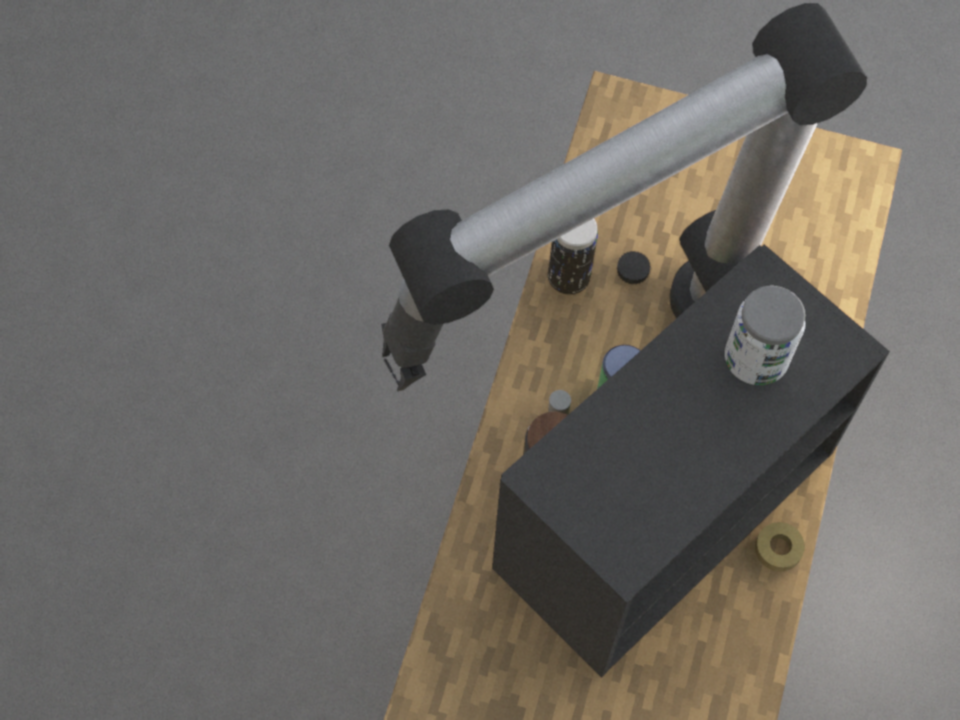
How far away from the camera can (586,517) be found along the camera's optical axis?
2.029 metres

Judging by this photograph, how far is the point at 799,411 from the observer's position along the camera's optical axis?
2098 millimetres

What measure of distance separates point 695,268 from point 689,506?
0.491 meters

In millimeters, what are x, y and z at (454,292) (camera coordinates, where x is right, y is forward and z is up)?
(-32, 2063, 83)

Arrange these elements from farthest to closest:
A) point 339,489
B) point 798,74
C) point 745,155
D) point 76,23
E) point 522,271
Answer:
point 76,23
point 522,271
point 339,489
point 745,155
point 798,74

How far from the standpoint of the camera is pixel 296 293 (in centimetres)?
329.4

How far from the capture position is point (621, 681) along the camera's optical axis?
228.9cm

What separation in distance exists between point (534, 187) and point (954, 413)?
4.809ft

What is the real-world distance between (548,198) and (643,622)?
639 mm

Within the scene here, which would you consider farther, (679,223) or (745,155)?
(679,223)

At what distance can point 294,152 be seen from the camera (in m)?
3.436

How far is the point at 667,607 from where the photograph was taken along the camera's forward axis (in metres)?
2.325

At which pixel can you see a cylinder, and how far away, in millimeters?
(559, 402), 2432 millimeters

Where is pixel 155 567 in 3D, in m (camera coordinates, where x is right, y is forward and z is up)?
(-0.592, 3.042, -0.378)

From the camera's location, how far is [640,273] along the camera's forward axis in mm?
2550

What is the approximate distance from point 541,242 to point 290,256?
1.339m

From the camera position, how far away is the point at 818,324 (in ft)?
7.060

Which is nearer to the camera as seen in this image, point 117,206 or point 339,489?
point 339,489
